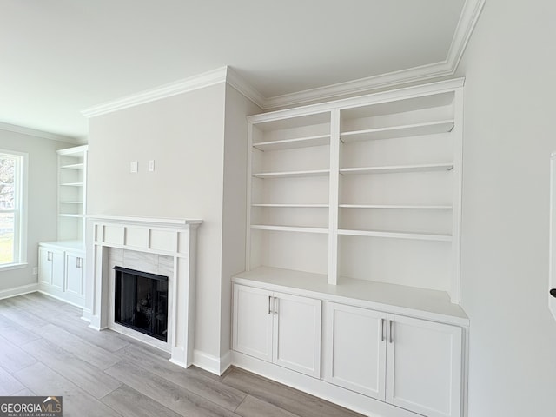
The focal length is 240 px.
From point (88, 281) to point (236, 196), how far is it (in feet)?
8.10

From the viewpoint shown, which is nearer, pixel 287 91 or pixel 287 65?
pixel 287 65

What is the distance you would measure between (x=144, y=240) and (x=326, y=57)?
2470 millimetres

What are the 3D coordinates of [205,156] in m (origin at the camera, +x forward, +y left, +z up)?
(2.30, 0.70, 0.50)

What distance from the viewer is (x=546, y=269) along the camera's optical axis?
2.34ft

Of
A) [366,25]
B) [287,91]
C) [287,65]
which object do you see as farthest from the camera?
[287,91]

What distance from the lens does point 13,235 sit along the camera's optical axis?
3898 millimetres

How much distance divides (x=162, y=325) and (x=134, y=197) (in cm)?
146

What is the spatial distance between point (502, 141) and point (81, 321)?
4466mm

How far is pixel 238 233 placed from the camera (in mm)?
2432

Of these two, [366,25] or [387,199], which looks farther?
[387,199]

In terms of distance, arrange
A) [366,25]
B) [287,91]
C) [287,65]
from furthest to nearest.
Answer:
[287,91] → [287,65] → [366,25]

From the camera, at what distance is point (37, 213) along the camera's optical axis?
407 centimetres

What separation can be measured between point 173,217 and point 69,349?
1.76 meters

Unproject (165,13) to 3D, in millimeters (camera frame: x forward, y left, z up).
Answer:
(1552, 732, 1269)

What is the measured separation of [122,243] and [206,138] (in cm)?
155

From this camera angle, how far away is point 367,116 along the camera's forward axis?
236cm

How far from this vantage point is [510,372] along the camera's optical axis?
37.0 inches

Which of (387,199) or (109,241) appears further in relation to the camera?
(109,241)

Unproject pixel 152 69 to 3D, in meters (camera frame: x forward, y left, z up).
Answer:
(2.21, 1.17, 1.29)

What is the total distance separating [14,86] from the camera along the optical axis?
253cm

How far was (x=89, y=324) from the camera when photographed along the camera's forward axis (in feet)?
9.91

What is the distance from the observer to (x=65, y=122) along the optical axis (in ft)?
12.1
